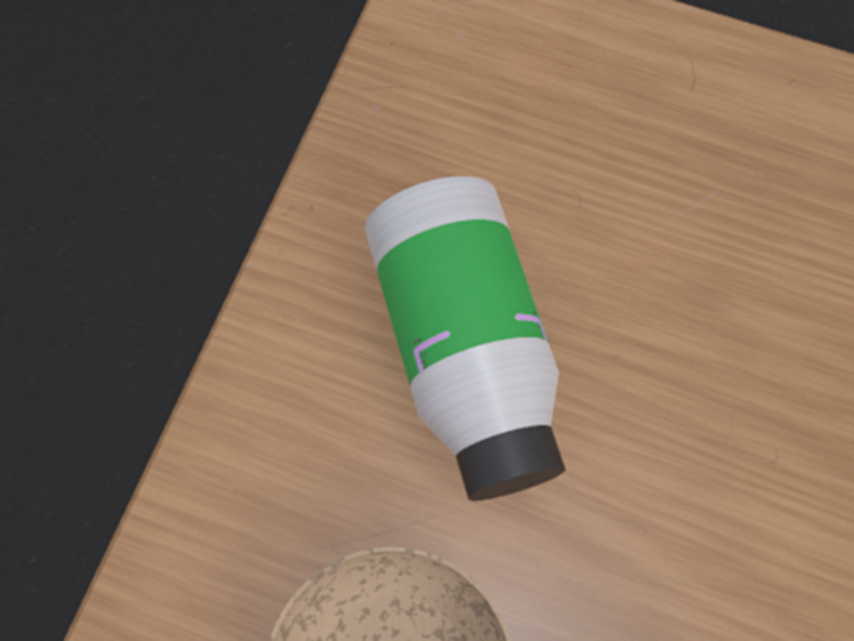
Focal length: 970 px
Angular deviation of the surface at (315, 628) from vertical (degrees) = 41 deg
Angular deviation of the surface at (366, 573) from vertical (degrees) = 32 deg
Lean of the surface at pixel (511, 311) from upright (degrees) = 59 deg
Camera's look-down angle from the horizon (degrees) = 70 deg
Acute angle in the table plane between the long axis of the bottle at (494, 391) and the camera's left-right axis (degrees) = 74 deg
